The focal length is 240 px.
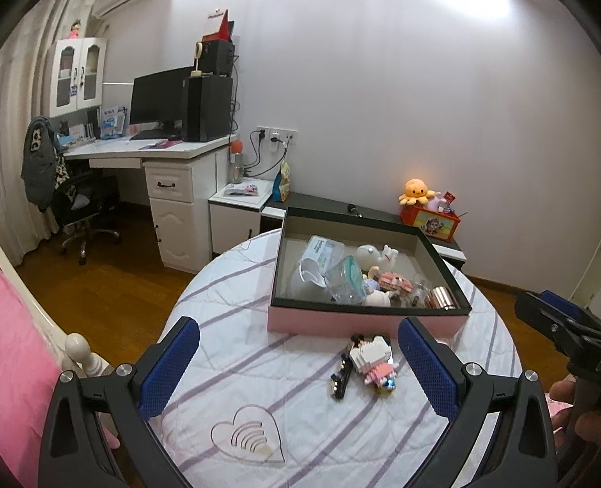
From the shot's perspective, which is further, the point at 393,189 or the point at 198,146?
the point at 393,189

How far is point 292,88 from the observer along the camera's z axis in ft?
3.864

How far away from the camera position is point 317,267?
0.322m

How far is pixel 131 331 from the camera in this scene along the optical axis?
90.3 cm

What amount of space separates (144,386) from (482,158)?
174.0 cm

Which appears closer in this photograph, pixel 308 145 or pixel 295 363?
pixel 295 363

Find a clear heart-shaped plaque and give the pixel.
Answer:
(249, 437)

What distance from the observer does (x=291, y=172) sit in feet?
4.754

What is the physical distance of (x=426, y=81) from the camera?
1.003 m

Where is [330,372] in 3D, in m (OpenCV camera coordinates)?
(0.034, 0.142, 0.239)

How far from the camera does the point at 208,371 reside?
0.214 m

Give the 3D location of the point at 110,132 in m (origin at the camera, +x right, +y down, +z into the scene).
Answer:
(-1.586, -0.951, 1.374)

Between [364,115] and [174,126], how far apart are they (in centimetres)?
118.6

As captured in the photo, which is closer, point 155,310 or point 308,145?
point 155,310

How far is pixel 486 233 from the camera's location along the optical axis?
1.382 meters

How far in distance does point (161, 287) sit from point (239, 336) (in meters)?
1.179

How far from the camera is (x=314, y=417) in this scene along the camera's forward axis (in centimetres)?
19.0

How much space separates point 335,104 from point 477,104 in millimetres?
912
